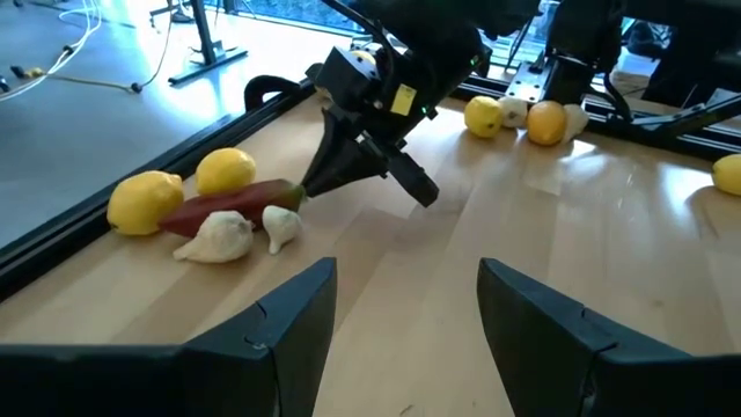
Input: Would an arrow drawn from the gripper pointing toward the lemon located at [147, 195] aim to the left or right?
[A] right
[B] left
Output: B
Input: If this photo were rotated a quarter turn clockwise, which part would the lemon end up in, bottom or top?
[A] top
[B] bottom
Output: A
